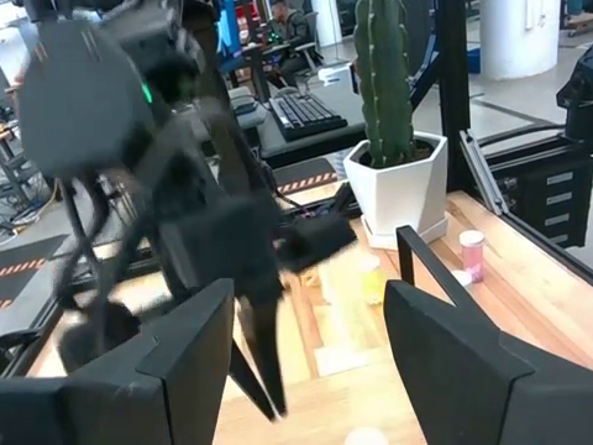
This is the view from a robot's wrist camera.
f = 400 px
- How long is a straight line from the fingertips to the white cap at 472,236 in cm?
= 43.8
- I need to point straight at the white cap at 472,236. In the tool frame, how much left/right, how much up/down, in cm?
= right: 22.9 / down: 12.1
